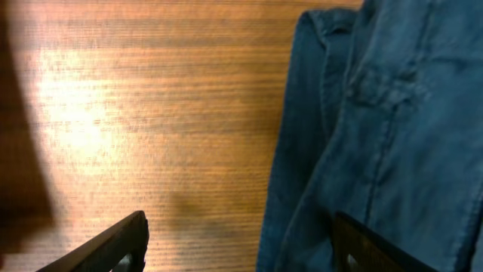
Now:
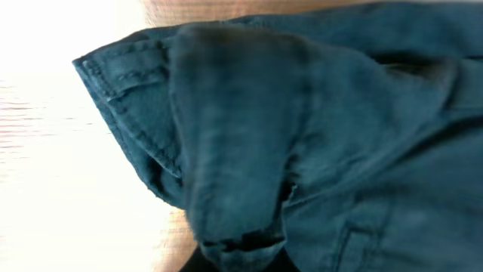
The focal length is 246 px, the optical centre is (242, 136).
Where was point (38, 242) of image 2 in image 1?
out of view
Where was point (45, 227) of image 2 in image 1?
out of view
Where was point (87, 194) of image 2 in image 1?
out of view
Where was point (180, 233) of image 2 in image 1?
out of view
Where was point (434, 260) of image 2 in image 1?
out of view
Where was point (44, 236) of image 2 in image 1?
out of view
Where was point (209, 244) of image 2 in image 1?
on the gripper
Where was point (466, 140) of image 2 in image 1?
out of view
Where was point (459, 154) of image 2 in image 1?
out of view
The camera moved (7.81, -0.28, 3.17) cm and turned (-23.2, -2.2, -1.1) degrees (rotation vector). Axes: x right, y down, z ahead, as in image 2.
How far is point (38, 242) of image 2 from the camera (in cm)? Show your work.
Match in image 1: out of view, so can't triangulate
Estimated depth ≈ 12.2 cm
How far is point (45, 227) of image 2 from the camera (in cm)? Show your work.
Match in image 1: out of view, so can't triangulate
Estimated depth ≈ 11.8 cm
